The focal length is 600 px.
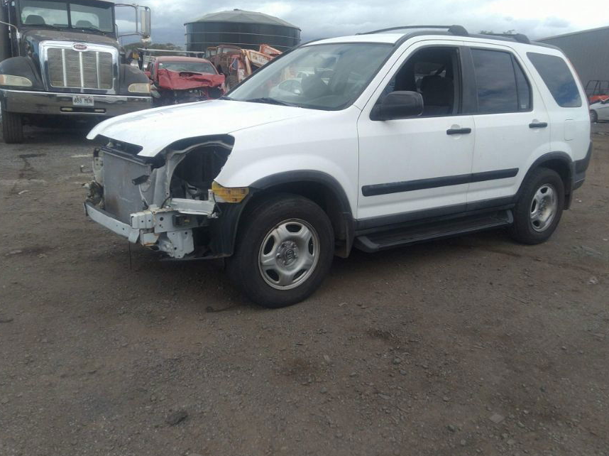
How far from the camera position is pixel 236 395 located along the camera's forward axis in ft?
10.4

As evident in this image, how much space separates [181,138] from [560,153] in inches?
151

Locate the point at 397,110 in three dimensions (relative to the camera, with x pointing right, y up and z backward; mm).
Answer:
(672, 852, -4295)

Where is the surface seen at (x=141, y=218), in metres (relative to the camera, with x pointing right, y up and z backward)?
(-1.03, 0.06, -3.80)

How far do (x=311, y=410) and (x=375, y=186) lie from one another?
75.4 inches

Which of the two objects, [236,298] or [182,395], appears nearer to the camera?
[182,395]

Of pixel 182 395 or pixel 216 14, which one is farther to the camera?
pixel 216 14

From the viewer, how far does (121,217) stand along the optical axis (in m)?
4.39

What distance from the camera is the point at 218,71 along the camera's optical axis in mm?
23932

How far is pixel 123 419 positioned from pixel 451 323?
7.32ft

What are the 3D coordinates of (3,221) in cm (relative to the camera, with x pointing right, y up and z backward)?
(-309, 7, -622)

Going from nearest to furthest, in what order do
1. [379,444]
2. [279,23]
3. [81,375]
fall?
[379,444], [81,375], [279,23]

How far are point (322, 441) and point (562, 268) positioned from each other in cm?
341

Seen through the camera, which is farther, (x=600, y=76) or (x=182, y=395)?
(x=600, y=76)

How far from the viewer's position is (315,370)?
344 centimetres

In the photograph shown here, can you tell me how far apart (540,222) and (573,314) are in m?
1.82

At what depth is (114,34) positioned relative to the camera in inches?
511

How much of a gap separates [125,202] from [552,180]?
404cm

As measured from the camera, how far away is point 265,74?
5.38 meters

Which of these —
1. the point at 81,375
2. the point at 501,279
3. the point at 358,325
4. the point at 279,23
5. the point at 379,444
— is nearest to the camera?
the point at 379,444

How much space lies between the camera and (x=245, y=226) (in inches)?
155

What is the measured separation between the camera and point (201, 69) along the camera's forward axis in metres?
18.4

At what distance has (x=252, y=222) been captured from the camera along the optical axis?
12.8 ft
